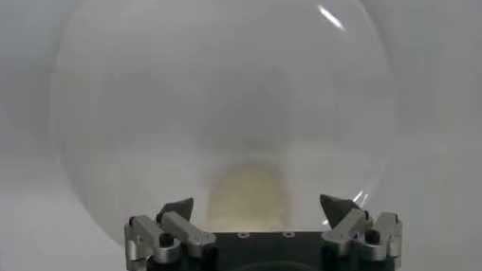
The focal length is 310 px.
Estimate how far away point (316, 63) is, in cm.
31.0
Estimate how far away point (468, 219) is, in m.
0.36
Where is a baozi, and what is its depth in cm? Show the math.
Position in the image: (250, 196)
Edge pixels: (210, 197), (286, 197)
Span in the image = 286 - 210 = 76 px
Physical span ≈ 7.7 cm
Depth = focal length · physical span / span in the image = 310 · 7.7 / 76 = 31.4 cm
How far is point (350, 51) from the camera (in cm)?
30.8
